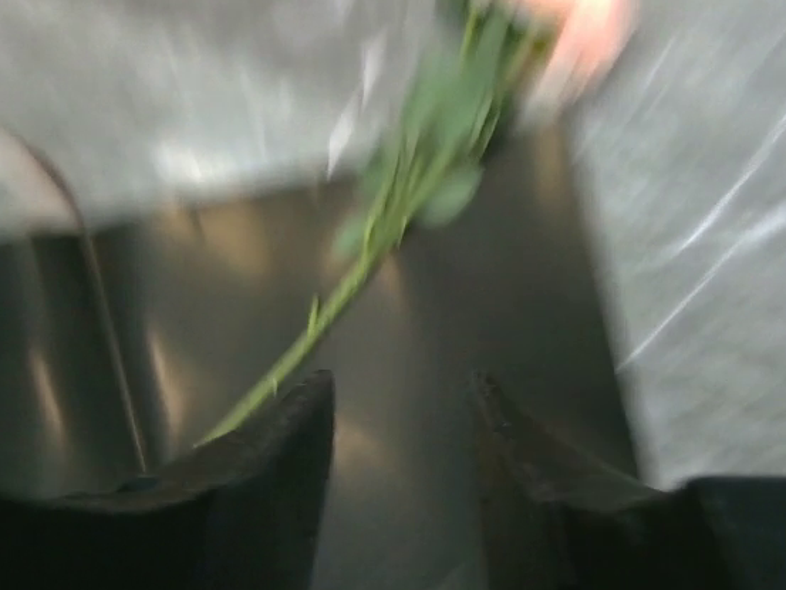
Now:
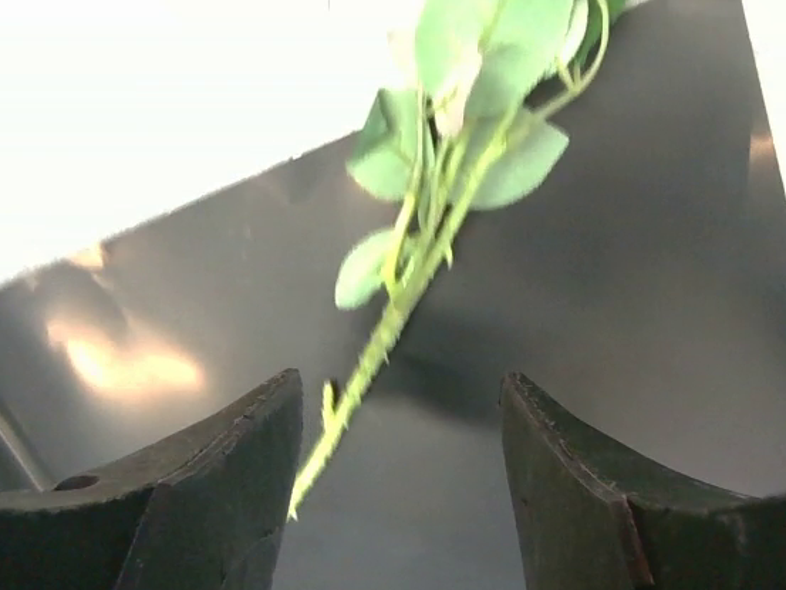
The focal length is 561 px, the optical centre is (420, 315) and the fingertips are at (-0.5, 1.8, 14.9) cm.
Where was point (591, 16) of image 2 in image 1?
[491, 109]
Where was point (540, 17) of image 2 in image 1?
[464, 102]
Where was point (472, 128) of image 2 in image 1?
[427, 155]
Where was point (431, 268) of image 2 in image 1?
[391, 234]
